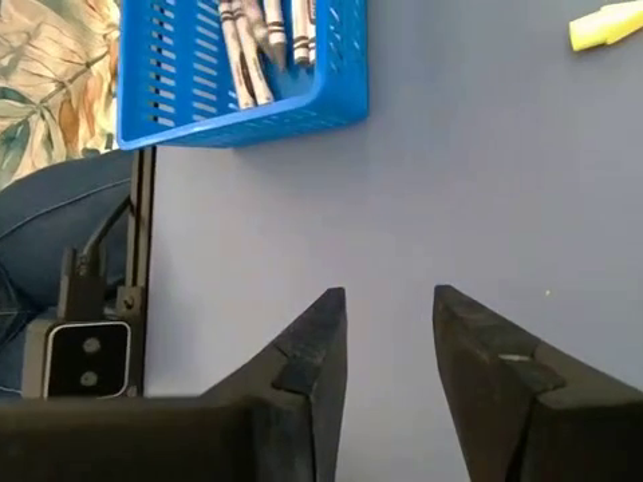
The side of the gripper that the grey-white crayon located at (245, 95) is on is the left.
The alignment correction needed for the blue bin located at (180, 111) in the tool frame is 9.5 centimeters left and 3.9 centimeters up.
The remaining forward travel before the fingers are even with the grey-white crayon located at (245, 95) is 13.9 centimeters.
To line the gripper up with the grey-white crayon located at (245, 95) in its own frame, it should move 6.3 centimeters left and 4.6 centimeters up.
